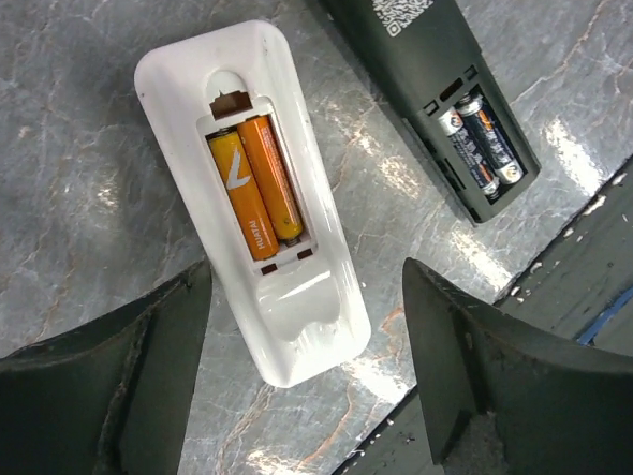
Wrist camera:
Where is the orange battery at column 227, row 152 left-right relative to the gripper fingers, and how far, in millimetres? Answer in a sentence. To be in line with the orange battery at column 227, row 152, the fingertips should slide 24 millimetres left.
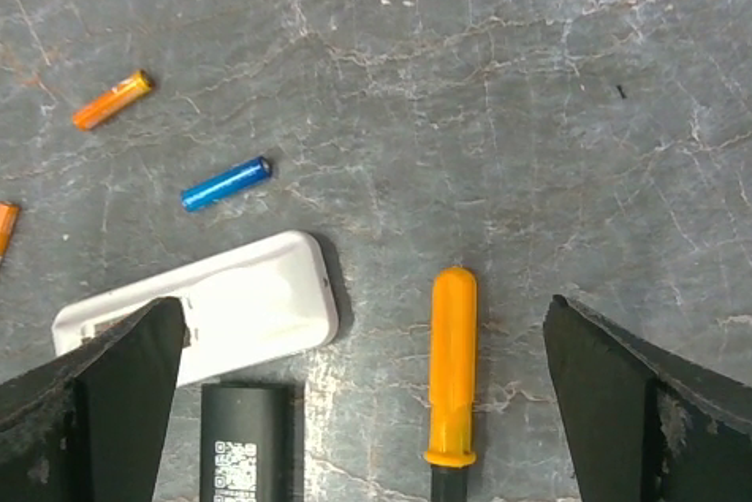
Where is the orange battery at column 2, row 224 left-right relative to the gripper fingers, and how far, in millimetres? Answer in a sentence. To be in line with the orange battery at column 2, row 224, the fingertips should slide 182 millimetres left.
